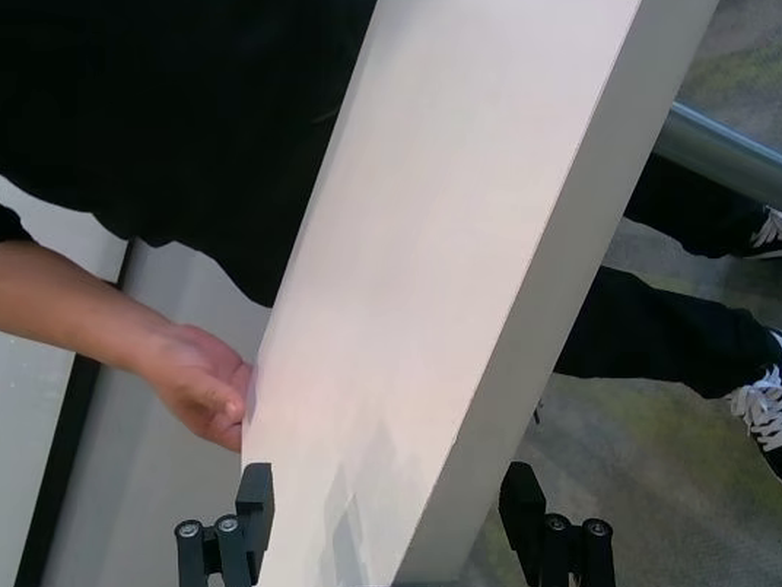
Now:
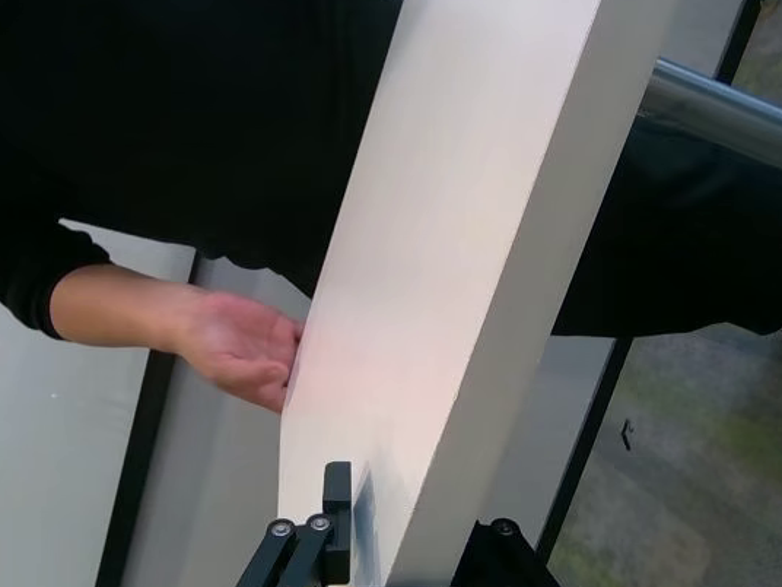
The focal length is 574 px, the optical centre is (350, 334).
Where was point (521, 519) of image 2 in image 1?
hidden
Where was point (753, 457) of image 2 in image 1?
[637, 425]
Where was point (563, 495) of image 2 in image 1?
hidden
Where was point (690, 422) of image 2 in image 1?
[589, 397]
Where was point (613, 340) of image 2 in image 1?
hidden
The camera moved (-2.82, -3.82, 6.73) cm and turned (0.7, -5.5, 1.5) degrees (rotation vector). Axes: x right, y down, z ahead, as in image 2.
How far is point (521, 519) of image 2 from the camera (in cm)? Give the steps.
Match in image 1: hidden, so can't triangulate
Estimated depth: about 143.9 cm
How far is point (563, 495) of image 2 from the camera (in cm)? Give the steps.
Match in image 1: hidden, so can't triangulate
Estimated depth: about 142.0 cm
